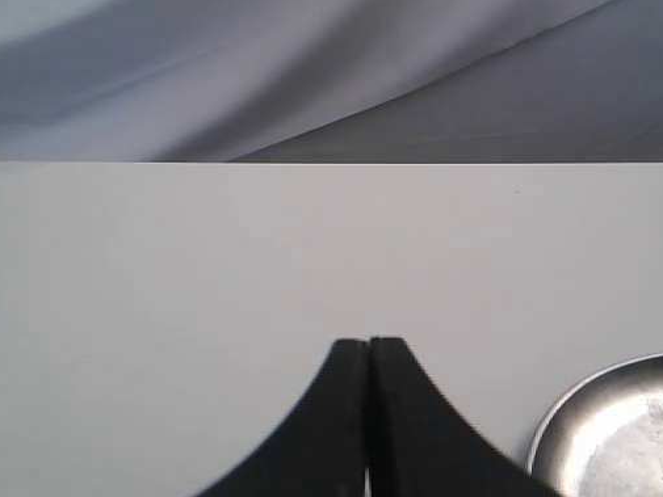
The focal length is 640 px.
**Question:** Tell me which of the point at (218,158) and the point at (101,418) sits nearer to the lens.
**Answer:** the point at (101,418)

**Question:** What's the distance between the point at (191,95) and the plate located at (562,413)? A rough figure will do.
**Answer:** 94 centimeters

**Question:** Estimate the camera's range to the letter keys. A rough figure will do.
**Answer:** not in view

